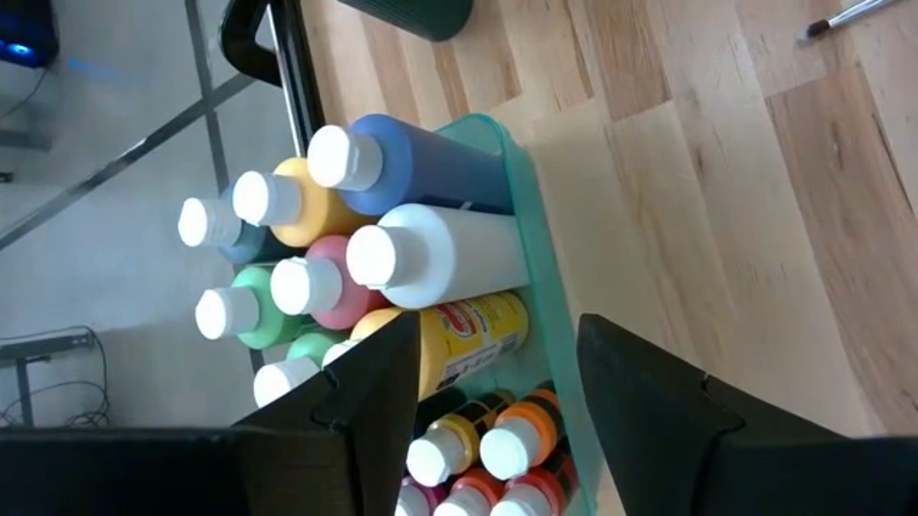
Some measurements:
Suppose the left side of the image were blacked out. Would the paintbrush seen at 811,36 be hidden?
no
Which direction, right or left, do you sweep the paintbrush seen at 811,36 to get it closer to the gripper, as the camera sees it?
left
